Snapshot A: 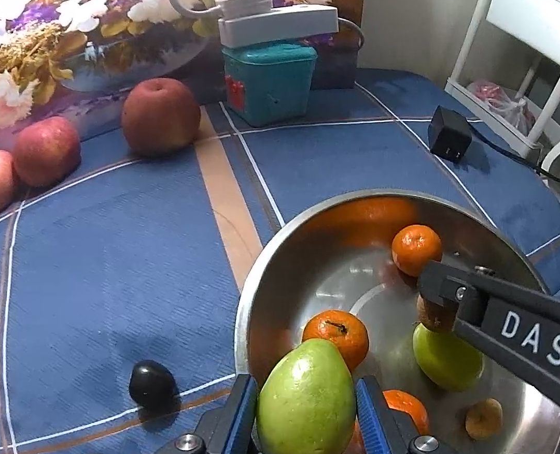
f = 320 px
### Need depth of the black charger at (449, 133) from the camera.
303 mm

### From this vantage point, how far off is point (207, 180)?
268 mm

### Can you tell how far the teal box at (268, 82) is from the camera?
294 mm

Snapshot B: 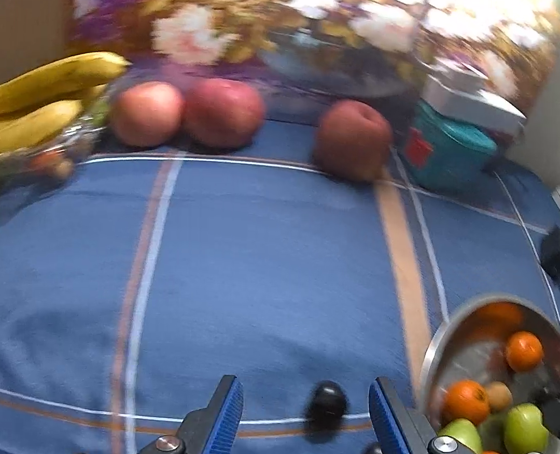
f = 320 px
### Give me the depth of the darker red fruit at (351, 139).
278 mm

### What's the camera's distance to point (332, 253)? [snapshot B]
251 mm

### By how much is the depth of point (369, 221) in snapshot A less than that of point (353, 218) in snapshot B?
54 mm

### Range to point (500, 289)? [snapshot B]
268 mm

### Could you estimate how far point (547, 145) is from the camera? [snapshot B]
445 mm

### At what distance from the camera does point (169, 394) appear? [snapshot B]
165 mm

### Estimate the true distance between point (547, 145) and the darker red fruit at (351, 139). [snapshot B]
484 mm

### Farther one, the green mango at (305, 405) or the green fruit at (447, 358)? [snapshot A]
The green fruit

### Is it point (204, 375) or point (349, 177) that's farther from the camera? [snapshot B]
Point (349, 177)

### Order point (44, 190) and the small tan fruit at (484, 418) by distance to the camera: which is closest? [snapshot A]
The small tan fruit at (484, 418)

